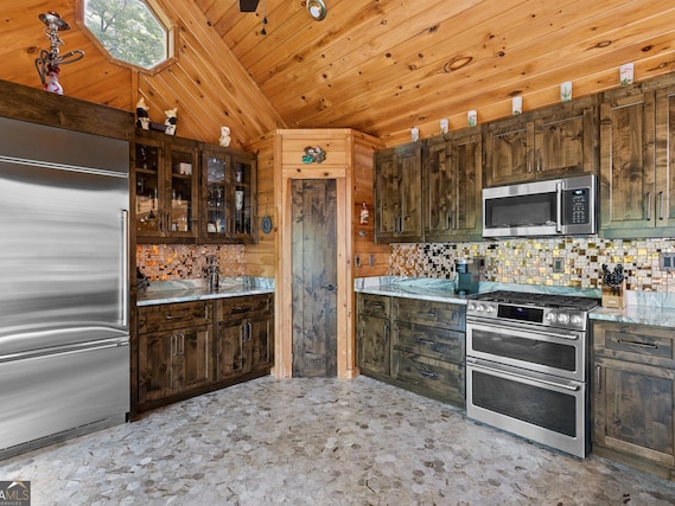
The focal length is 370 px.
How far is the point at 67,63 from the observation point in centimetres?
289

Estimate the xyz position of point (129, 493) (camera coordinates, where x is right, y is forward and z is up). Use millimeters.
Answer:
(-1128, 1974, -1308)

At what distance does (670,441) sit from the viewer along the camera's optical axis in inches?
81.3

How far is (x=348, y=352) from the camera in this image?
3831mm

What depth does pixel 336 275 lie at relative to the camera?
3.83 meters

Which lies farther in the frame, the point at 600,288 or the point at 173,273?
the point at 173,273

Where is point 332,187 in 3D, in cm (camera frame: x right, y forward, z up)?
(-5, 381, 68)

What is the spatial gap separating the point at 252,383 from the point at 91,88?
313 centimetres

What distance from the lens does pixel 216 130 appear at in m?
4.14

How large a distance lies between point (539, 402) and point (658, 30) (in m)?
2.53

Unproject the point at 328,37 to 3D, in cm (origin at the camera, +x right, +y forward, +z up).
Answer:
(-9, 322, 190)

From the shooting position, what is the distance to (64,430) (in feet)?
8.14

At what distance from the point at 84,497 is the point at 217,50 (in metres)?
3.86

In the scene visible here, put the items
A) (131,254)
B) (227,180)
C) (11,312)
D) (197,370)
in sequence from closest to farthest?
1. (11,312)
2. (131,254)
3. (197,370)
4. (227,180)

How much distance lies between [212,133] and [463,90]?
267 centimetres

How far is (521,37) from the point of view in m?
2.66

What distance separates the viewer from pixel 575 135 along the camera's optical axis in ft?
8.68

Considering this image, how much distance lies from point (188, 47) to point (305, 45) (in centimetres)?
124

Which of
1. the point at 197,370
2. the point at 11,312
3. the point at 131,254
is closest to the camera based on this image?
the point at 11,312

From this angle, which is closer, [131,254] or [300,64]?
[131,254]

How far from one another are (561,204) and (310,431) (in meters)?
2.47

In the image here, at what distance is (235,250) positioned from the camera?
4.31 m
